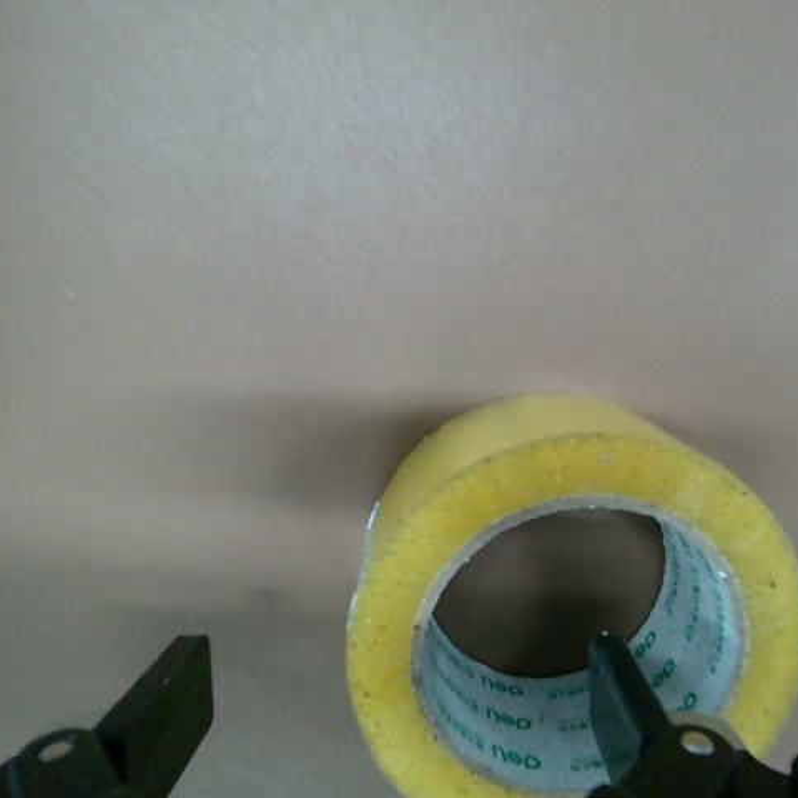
1. what sideways move puts the gripper in line with the tape?
right 1.3 cm
